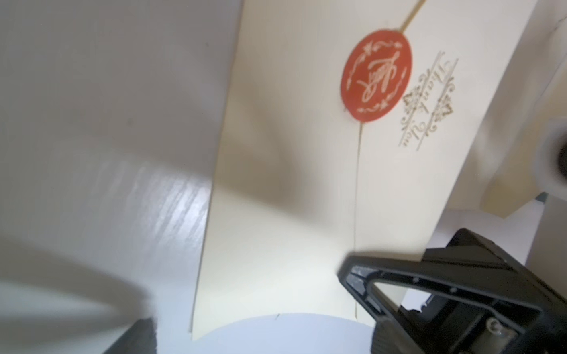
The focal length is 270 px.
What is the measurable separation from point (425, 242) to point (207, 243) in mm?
113

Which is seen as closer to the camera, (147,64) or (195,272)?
(147,64)

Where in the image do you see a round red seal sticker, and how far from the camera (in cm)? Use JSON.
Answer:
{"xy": [376, 82], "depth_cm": 10.4}

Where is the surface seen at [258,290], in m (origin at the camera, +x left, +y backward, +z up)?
(0.012, -0.128, -0.051)

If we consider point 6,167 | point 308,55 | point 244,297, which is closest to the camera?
point 6,167

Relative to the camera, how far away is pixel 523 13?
13.0 cm

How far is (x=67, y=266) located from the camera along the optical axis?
7.6 cm

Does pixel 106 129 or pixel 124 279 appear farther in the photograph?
pixel 124 279

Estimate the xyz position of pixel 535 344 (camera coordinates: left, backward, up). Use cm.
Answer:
(-11.0, -12.5, -6.9)

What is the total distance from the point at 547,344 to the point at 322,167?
4.87 inches

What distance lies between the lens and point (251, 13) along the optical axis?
0.072 metres

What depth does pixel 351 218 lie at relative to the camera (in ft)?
0.448

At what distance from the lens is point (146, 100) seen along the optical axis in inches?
2.72

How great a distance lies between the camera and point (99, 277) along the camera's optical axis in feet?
0.272

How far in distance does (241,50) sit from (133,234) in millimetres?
63

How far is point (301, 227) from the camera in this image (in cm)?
12.2

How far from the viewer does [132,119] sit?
69 millimetres
